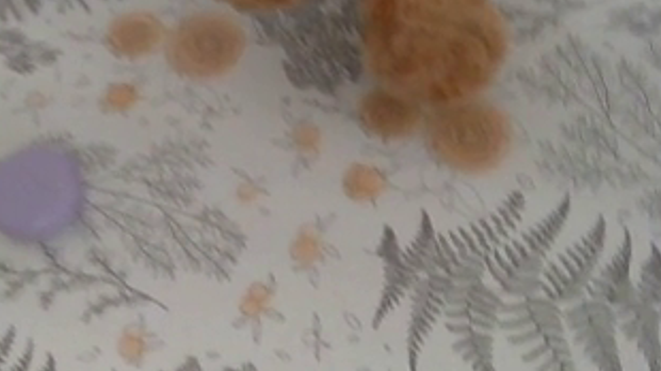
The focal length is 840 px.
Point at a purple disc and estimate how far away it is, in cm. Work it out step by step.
Position in the image: (39, 195)
Opposite edges: (34, 143), (34, 242)
Size in the image = 242 − 143 = 99 px
True size ≈ 5.1 cm
Distance from the camera = focal length × true size / size in the image = 840 × 5.1 / 99 = 43.3 cm
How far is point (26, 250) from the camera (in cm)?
43.0
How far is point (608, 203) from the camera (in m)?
0.392
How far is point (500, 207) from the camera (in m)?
0.399
